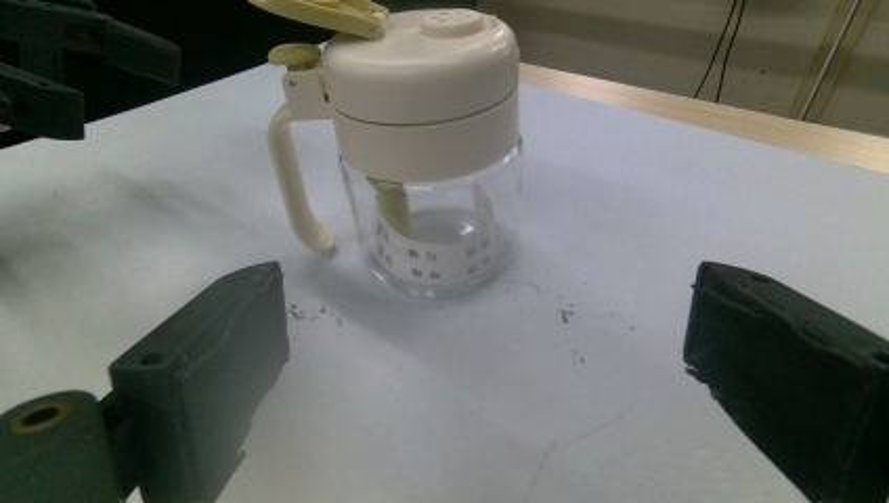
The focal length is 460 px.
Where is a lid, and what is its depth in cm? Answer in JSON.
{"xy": [424, 76], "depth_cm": 15.6}
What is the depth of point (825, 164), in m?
0.292
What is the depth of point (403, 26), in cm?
18.2
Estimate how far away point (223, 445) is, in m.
0.068
